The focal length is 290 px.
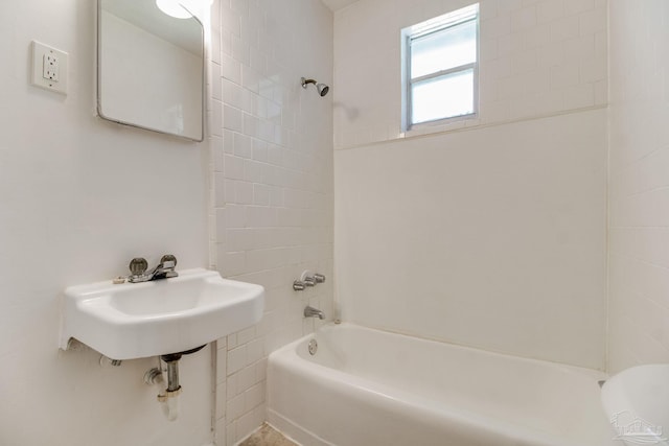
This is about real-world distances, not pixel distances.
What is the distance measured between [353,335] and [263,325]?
731 millimetres

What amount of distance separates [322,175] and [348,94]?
0.66m

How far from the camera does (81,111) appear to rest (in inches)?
38.0

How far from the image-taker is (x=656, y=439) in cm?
46

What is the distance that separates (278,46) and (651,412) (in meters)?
2.05

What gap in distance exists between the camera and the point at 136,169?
3.63 feet

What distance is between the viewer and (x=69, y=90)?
94cm

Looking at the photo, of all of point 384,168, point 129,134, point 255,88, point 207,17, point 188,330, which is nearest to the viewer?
point 188,330

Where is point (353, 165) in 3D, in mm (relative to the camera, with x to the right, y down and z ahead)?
(144, -427, 2133)

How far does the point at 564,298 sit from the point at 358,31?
217 centimetres

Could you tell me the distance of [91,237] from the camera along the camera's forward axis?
0.99 metres

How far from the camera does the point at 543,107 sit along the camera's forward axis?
5.05 feet

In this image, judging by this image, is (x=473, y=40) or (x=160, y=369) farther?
(x=473, y=40)

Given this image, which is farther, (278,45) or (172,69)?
(278,45)

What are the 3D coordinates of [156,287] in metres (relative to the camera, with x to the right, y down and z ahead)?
(-0.68, 0.25, 1.09)

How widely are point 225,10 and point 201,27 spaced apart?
202mm

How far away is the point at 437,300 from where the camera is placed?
183 cm

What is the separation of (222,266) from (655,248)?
164cm

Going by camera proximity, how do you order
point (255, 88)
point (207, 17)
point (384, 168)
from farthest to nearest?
point (384, 168), point (255, 88), point (207, 17)

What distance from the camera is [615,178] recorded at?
1.33 m

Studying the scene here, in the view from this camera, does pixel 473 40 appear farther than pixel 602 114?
Yes

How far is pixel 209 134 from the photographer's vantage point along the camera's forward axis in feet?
4.39

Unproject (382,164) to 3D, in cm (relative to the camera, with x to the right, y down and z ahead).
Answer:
(33, -41, 202)
